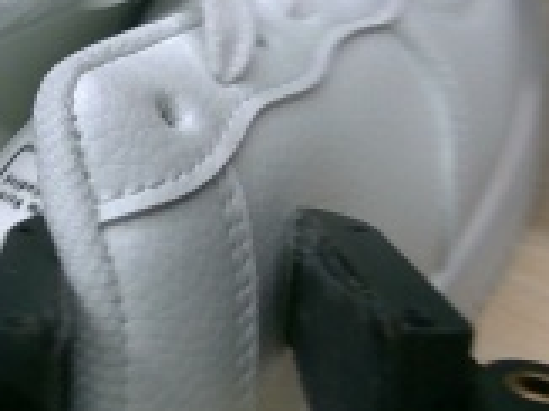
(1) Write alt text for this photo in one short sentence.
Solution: Close-up of a white sneaker between the dark jaws of a gripper.
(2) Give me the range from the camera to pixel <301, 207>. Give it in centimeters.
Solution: 10.2
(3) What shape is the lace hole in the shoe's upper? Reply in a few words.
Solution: Small and round
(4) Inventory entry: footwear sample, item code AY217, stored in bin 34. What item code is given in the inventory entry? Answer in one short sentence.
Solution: The item code is AY217.
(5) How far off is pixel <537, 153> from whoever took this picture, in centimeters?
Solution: 18.9
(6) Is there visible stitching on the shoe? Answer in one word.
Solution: Yes
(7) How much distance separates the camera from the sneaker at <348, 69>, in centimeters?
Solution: 12.2
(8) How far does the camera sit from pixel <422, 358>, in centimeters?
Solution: 7.3
